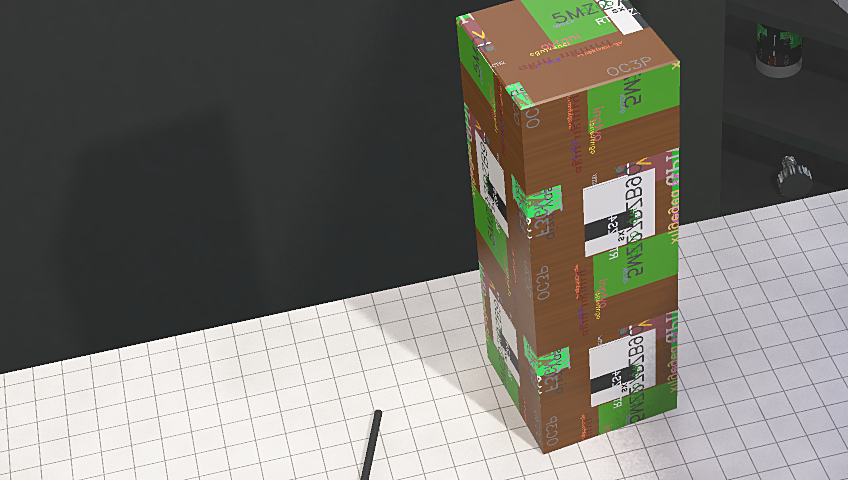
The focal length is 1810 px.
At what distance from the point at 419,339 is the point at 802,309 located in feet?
0.620

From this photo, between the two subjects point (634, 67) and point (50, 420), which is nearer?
point (634, 67)

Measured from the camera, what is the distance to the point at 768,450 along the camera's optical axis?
32.42 inches

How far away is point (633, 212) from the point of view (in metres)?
0.755

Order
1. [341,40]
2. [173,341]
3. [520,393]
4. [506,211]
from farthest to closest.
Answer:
[341,40] > [173,341] > [520,393] > [506,211]

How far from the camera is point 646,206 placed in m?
0.755

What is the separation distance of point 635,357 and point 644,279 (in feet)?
0.153

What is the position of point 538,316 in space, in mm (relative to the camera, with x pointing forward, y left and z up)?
(773, -49, -33)

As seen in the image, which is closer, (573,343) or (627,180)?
(627,180)

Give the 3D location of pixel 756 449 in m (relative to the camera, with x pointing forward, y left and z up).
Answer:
(0.825, -0.152, -0.096)

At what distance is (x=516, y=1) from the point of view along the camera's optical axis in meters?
0.750

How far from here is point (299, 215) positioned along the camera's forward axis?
4.289 ft

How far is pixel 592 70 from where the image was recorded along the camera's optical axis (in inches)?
27.97

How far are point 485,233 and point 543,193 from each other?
0.085 metres

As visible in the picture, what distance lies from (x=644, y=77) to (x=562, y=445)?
202mm

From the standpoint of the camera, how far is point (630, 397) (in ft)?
2.721

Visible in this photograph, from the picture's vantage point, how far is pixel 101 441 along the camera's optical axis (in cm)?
86.4

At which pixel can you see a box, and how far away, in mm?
(575, 210), 742 mm
